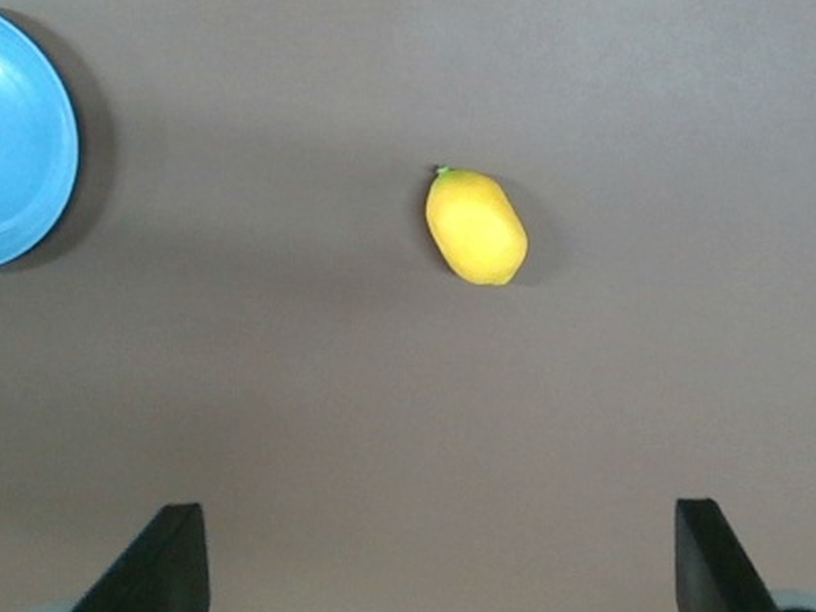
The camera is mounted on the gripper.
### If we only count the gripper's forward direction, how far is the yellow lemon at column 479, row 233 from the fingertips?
I'd say 0.375 m.

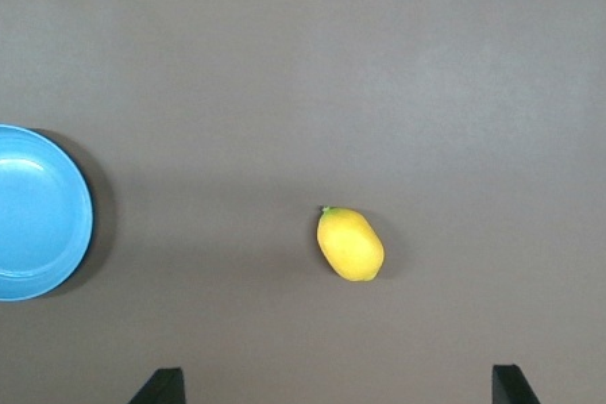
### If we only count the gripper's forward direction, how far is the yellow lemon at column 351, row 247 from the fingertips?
I'd say 0.377 m.

